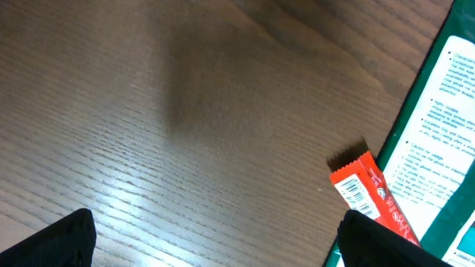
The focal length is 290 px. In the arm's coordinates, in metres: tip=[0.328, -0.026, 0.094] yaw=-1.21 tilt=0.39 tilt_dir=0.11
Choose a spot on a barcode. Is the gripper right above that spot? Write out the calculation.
Barcode: at (350, 188)
Going straight down, the gripper lands at: (198, 160)
Error right in the image ≈ 0.102 m
Error up in the image ≈ -0.016 m
Image right, in the arm's axes = (cos(yaw), sin(yaw)) = (cos(-1.21), sin(-1.21)) = (0.353, -0.936)
Image up, in the arm's axes = (-sin(yaw), cos(yaw)) = (0.936, 0.353)
Move = error right * image right + error up * image up = 0.102 * (0.353, -0.936) + (-0.016) * (0.936, 0.353) = (0.021, -0.101) m
Target = tip + move = (0.328, -0.026) + (0.021, -0.101) = (0.349, -0.127) m
Distance to move = sqrt(0.021^2 + (-0.101)^2) = 0.103 m
Lined up (within 0.02 m)? 0.103 >= 0.02, so no
